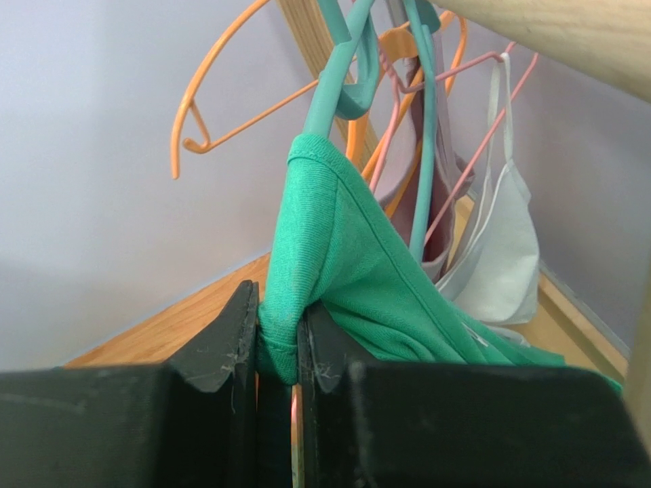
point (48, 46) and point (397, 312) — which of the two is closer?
point (397, 312)

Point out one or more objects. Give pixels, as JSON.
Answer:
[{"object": "teal plastic hanger", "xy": [342, 62]}, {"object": "white garment", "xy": [494, 245]}, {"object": "orange wire hanger", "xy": [188, 94]}]

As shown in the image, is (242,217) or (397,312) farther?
(242,217)

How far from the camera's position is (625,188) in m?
0.447

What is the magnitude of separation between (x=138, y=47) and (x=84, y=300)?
0.540 meters

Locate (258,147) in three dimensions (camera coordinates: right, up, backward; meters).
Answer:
(-0.123, 0.175, -0.783)

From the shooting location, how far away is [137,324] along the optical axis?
0.955 m

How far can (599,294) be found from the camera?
575 millimetres

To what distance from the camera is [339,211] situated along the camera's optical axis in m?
0.124

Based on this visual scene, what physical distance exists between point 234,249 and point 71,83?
0.435 metres

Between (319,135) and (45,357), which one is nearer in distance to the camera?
(319,135)

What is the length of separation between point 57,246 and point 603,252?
85.9cm

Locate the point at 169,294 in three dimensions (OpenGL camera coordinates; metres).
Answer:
(-0.346, -0.112, -0.939)

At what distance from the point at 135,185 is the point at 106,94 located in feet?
0.549

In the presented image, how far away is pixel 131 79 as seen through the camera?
643 mm

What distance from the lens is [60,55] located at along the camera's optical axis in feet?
1.942

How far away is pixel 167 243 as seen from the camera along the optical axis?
85.2 cm

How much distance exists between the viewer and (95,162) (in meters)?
0.704
